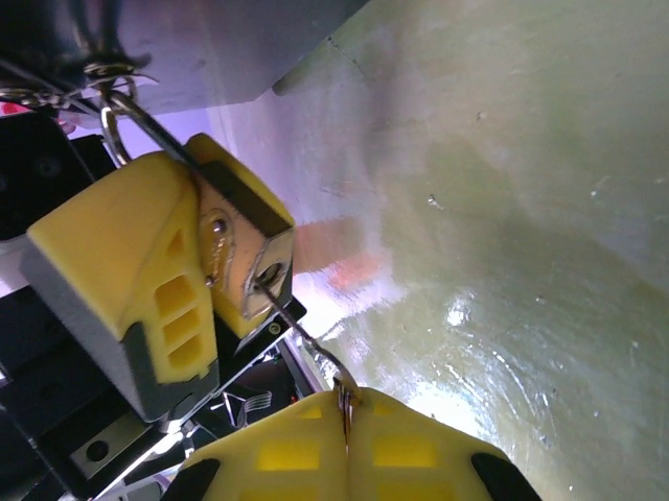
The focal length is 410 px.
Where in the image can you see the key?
(299, 330)

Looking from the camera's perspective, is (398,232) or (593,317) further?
(398,232)

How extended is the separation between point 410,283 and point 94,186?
3.35 inches

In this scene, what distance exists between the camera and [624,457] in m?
0.064

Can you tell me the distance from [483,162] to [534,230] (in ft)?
0.053

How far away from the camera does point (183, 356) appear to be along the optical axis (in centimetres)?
11.0

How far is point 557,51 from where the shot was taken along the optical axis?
0.182 feet

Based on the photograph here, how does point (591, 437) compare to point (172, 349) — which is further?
point (172, 349)

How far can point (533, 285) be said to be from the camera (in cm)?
7.3

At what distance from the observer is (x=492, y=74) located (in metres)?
0.067

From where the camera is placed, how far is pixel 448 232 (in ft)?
0.307

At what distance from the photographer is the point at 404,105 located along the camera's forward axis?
9.6 centimetres

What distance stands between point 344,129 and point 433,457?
0.102 m

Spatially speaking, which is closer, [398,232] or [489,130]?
[489,130]

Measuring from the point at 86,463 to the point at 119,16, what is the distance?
0.121 m

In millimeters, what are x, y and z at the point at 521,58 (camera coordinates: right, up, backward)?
(28, 29, -61)

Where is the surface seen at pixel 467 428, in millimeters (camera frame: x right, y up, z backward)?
(36, -49, -112)

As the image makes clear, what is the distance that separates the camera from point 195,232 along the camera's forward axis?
0.092 m

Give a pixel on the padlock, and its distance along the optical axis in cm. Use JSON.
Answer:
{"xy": [243, 245], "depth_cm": 8.6}
